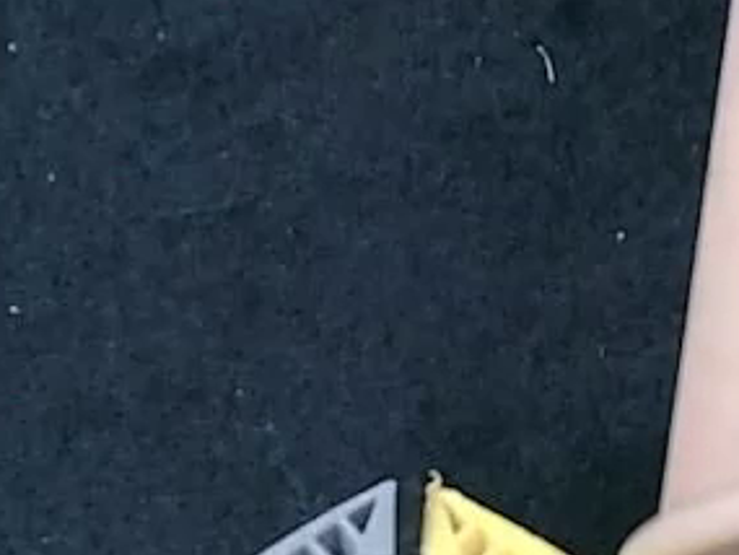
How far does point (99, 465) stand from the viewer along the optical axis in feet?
0.467

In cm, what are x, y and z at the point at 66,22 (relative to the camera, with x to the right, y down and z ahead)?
(-3.7, -3.1, 15.0)

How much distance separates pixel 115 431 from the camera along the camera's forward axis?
143 millimetres

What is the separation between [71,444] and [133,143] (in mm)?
37

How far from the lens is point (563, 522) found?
0.442ft

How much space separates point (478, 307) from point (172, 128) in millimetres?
43

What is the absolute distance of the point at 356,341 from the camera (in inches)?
5.53

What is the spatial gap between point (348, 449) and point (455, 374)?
0.015m

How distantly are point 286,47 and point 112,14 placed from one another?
2.2cm

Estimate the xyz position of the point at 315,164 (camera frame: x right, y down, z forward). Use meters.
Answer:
(-0.006, -0.014, 0.144)

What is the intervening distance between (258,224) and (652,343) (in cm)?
4.9

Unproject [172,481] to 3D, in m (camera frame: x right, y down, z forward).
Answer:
(-0.023, 0.024, 0.141)

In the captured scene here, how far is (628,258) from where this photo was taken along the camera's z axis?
0.138m

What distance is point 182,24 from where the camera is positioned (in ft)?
0.486

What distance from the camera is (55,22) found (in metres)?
0.150

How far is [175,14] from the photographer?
0.148 m

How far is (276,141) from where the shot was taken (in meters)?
0.145
